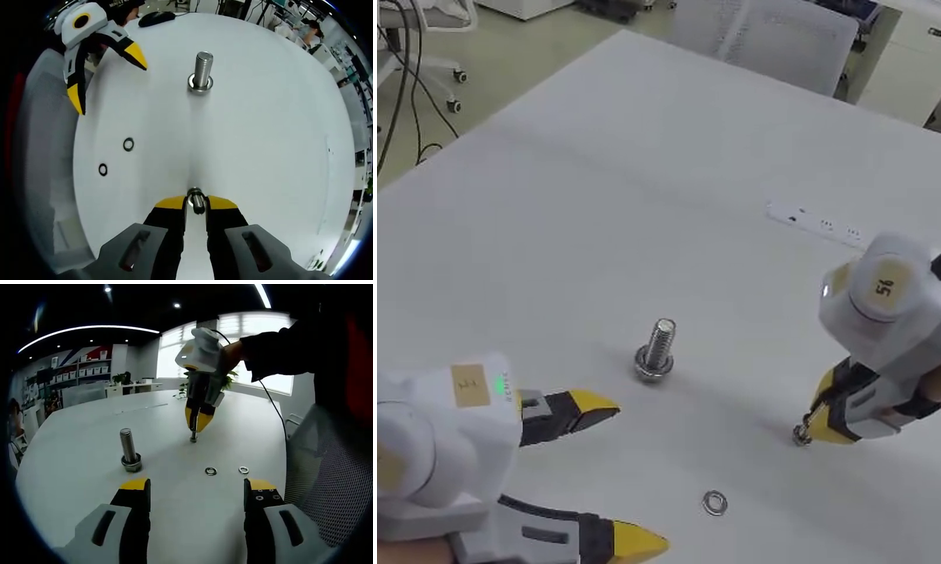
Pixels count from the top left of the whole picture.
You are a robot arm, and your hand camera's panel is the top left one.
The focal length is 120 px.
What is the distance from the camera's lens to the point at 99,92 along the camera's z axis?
0.17 metres

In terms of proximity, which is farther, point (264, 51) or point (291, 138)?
point (264, 51)

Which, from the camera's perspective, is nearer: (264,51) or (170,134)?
(170,134)

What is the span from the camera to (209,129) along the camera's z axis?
0.535ft

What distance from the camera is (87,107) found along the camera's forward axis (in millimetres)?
164

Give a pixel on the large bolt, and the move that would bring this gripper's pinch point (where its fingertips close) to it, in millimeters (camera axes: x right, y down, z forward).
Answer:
[201,72], offset (8, -145, 4)

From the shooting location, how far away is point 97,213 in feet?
0.43

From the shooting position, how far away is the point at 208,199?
10.3 cm

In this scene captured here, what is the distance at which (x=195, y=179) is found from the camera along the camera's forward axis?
150 millimetres

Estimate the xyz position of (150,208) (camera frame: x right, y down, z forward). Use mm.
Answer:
(-53, 87, 140)

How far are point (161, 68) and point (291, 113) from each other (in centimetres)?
25.8

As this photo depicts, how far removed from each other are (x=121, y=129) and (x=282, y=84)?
0.32m

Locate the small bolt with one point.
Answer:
(196, 201)

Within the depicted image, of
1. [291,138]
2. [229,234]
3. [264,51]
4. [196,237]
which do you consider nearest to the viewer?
[229,234]

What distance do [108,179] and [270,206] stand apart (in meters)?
0.25

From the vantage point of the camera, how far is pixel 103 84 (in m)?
0.17

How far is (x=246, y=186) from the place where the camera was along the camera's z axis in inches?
5.92

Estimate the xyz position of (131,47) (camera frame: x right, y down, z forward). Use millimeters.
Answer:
(-79, -126, 113)

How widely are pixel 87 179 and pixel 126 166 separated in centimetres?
8.5
